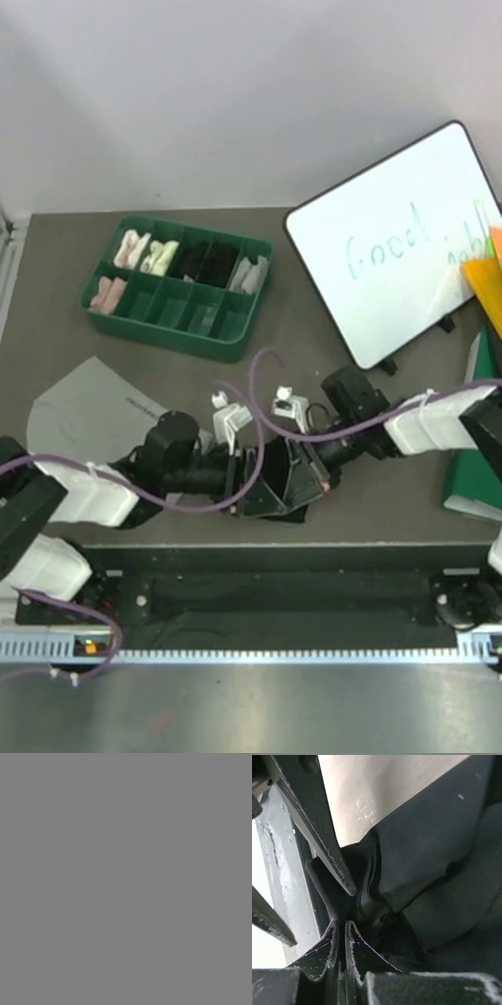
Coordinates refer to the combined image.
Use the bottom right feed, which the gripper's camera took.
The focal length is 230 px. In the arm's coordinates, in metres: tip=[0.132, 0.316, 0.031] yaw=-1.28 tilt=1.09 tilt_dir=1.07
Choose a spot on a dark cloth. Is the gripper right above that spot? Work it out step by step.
Dark cloth: at (453, 870)
Going straight down, the gripper lands at: (343, 925)
Error right in the picture ≈ 0.064 m
Error up in the picture ≈ 0.040 m
Picture right, in the arm's axes = (cos(yaw), sin(yaw)) = (cos(-1.28), sin(-1.28)) = (0.287, -0.958)
Picture up, in the arm's axes = (-sin(yaw), cos(yaw)) = (0.958, 0.287)
Move = error right × picture right + error up × picture up = 0.064 × (0.287, -0.958) + 0.040 × (0.958, 0.287) = (0.057, -0.050) m
Target = tip + move = (0.132, 0.316) + (0.057, -0.050) = (0.189, 0.266) m
Distance to move = √(0.057² + (-0.050)²) = 0.076 m
Lined up (within 0.02 m)? 0.076 ≥ 0.02, so no
